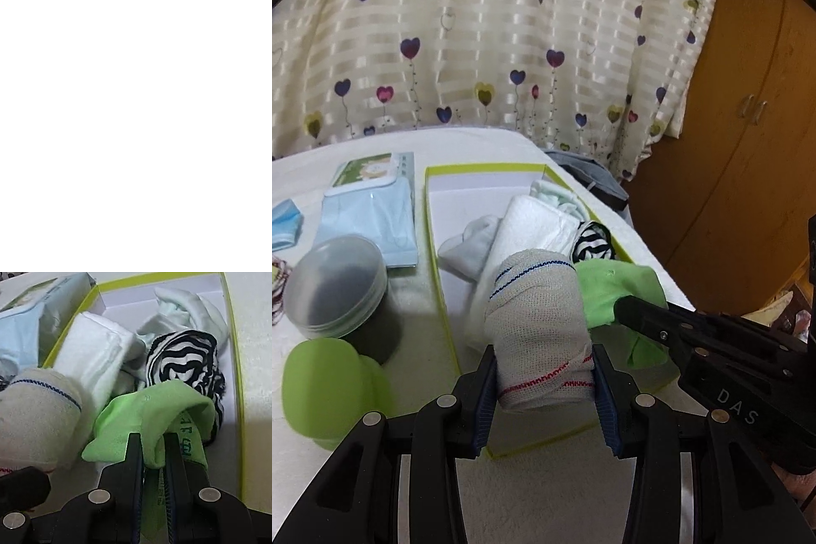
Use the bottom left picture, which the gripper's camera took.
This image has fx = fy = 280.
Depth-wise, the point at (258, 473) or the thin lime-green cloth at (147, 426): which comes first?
The thin lime-green cloth at (147, 426).

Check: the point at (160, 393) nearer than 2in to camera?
Nope.

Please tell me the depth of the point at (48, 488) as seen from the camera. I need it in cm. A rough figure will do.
12cm.

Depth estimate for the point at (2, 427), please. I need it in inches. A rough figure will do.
5in.

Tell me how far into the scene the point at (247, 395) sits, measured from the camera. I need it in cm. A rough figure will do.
18cm.

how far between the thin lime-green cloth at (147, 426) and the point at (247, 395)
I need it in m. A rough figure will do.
0.10m.

